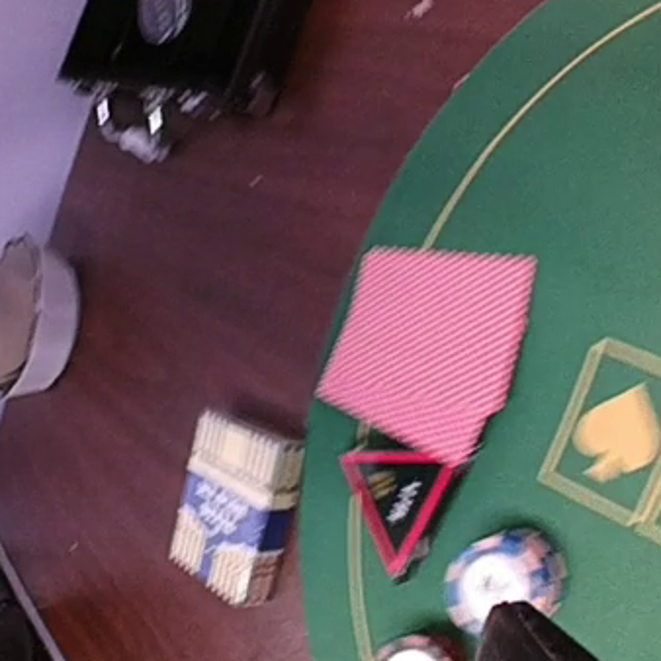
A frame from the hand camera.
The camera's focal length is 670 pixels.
L/R offset to the red-black triangle marker from the tips? Right: 6.3 cm.
How far must I translate sideways so my jaws align with the small box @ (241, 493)? Left: 0.4 cm.
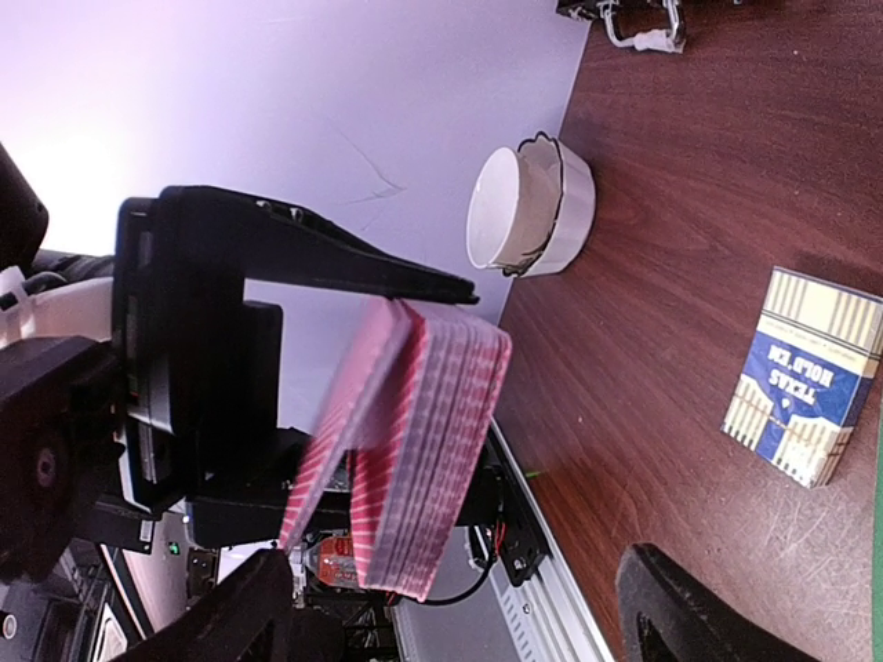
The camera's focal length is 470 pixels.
L/R offset to the small box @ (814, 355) from the tips? Right: 16.5 cm.
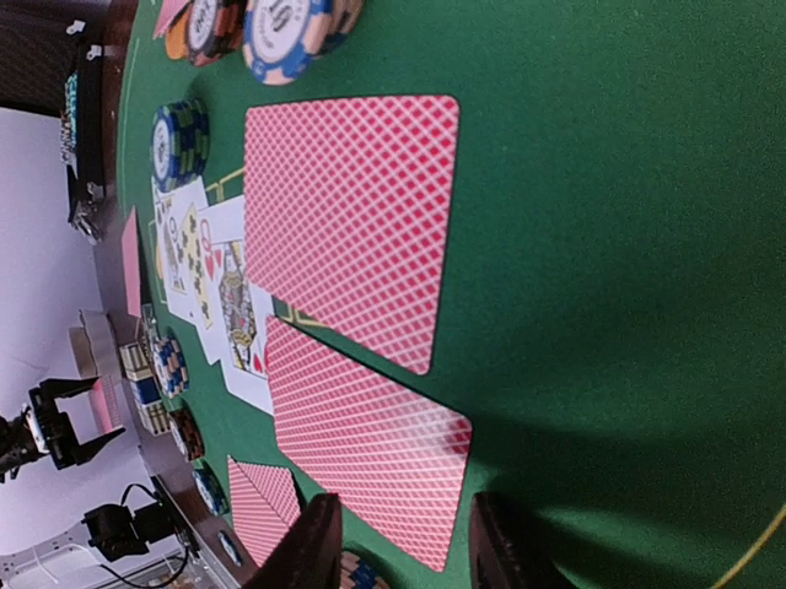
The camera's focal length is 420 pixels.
L/R offset to the blue-white chip @ (287, 31) from the tips? Left: 2.9 cm.
